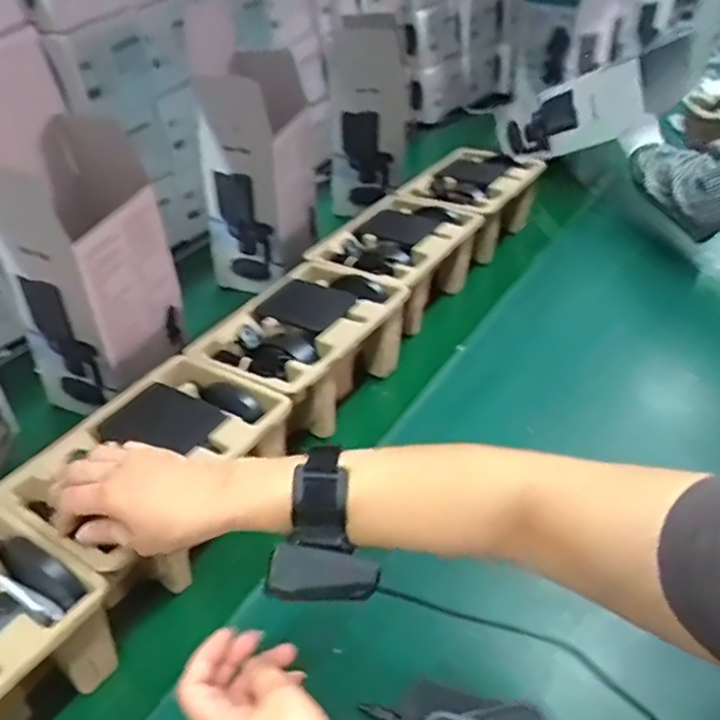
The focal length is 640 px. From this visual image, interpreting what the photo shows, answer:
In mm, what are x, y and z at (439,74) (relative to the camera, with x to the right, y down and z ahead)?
(185, -677, 1566)

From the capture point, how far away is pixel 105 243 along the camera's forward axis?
633 millimetres

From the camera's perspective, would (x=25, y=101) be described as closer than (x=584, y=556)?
No

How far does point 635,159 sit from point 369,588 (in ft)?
2.996

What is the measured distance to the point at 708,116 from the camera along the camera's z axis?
1.186m

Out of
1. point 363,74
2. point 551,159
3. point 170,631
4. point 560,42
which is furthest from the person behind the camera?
point 560,42

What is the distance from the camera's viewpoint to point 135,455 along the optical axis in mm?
429

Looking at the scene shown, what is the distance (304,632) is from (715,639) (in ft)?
0.965

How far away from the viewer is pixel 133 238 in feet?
2.199

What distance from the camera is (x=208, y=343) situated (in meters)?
0.661

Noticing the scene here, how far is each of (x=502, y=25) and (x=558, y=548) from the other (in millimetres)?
1751

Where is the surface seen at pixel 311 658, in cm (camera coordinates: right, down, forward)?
(-3.8, 23.3, 48.5)

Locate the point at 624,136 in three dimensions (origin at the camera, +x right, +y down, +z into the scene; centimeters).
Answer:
(42.9, -36.3, 109.9)

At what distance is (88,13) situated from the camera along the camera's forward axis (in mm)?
801

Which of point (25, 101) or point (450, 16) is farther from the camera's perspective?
point (450, 16)

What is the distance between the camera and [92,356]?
653 mm

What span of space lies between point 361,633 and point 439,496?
0.178 meters

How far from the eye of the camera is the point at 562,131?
1.198 meters

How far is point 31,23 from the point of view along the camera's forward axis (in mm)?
760

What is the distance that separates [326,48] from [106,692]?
1.141 meters

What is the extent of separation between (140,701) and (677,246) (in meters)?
0.933

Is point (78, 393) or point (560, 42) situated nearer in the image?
point (78, 393)

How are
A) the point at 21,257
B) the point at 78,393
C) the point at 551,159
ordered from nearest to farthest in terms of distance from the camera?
the point at 21,257 < the point at 78,393 < the point at 551,159
